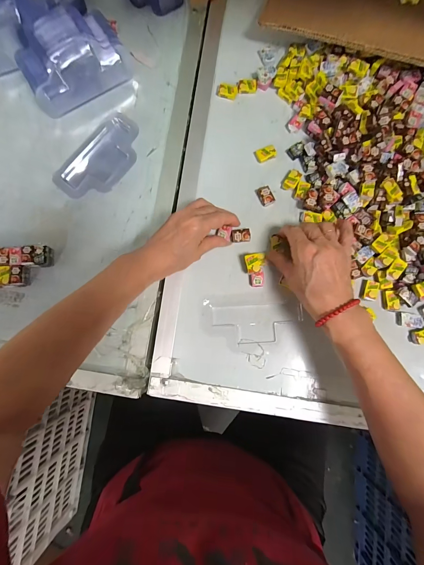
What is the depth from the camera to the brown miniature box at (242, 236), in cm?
37.6
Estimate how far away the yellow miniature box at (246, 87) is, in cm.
40.4
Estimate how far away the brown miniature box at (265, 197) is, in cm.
38.1
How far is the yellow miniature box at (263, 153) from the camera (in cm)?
38.9
